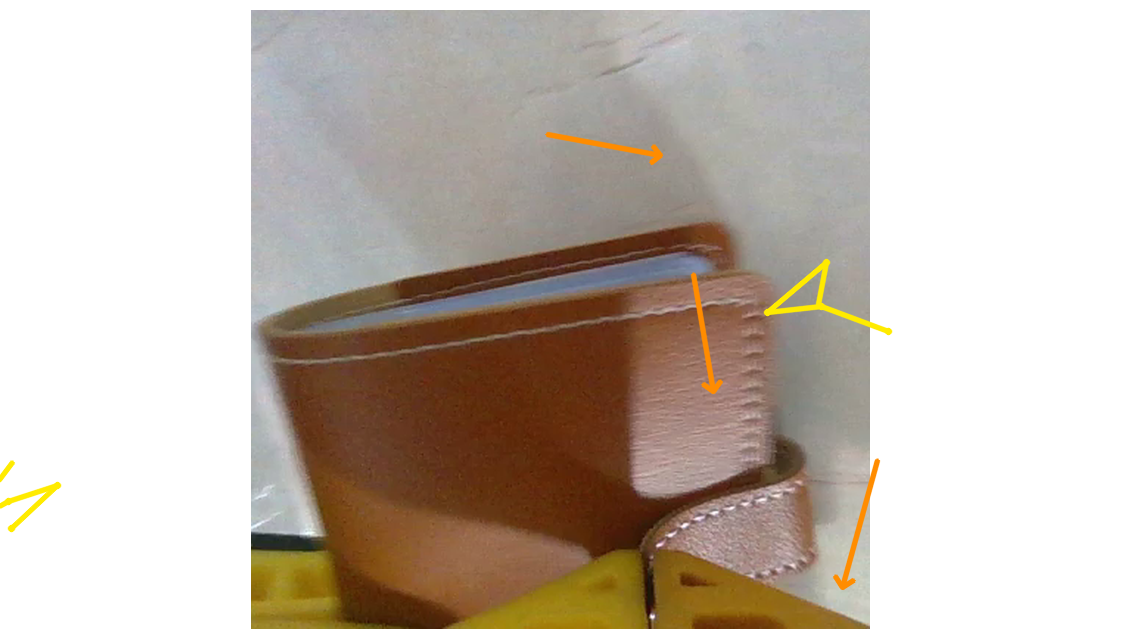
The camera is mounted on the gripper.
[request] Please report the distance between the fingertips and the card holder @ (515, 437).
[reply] about 3.3 centimeters
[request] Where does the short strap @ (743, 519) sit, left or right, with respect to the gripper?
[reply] right
